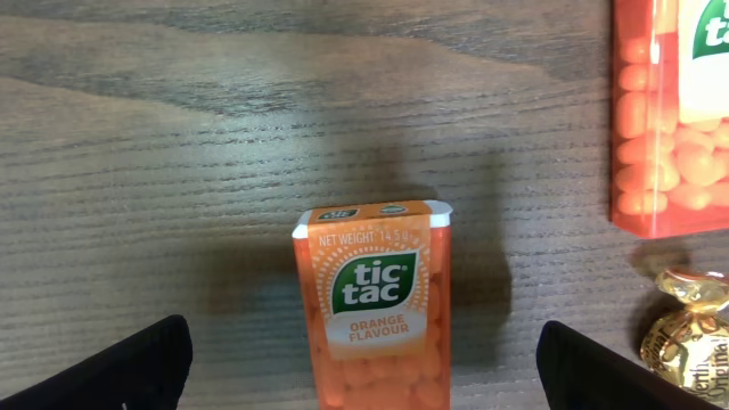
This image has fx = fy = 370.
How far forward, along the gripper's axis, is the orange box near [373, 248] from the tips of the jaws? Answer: Roughly 0.005 meters ahead of the tips.
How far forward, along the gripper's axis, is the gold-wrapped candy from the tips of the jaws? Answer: Roughly 0.009 meters ahead of the tips.
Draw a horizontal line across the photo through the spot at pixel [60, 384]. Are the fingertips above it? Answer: Yes.
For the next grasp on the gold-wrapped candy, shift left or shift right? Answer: Right, I think.
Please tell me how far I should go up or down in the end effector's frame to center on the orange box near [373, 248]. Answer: You'd move 0.026 meters up.
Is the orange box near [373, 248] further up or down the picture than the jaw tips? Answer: In the picture, the orange box near [373, 248] appears further up.
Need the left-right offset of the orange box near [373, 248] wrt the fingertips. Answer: 0.003 meters right, approximately.
